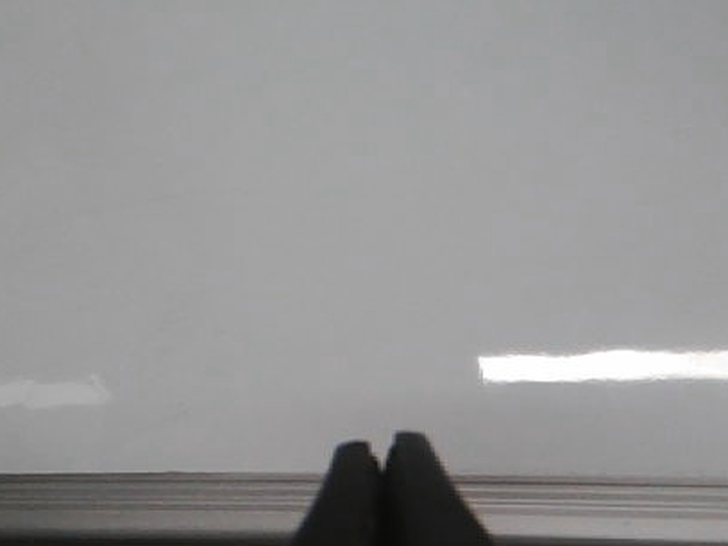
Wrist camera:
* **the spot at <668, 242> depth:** 24.9 centimeters
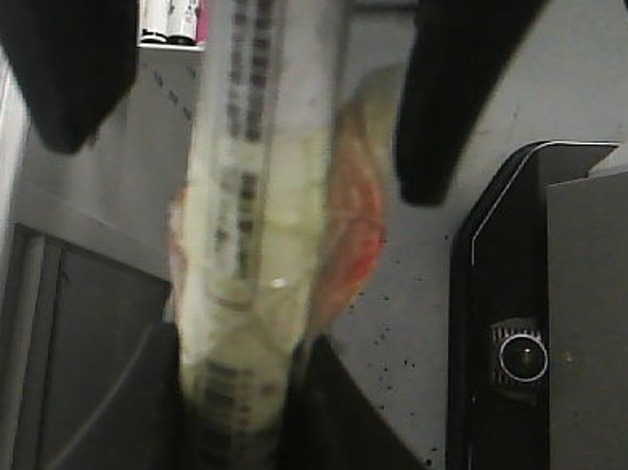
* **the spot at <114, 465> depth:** 7.7 centimeters
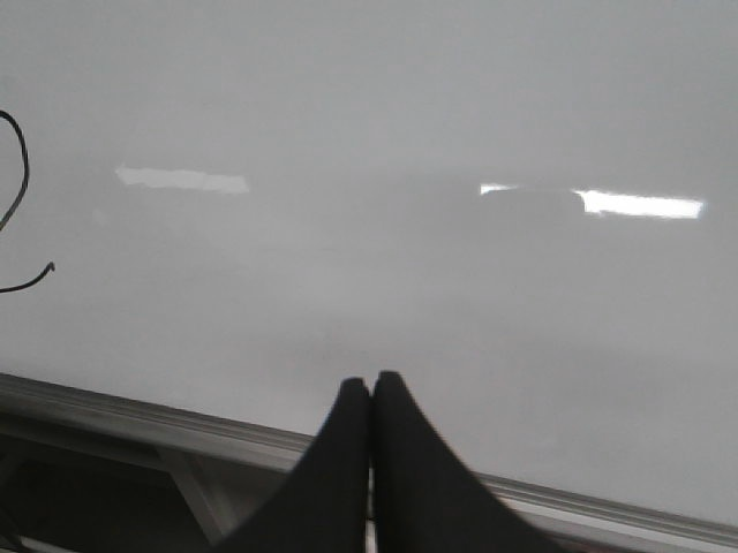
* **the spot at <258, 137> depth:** 24.8 centimeters
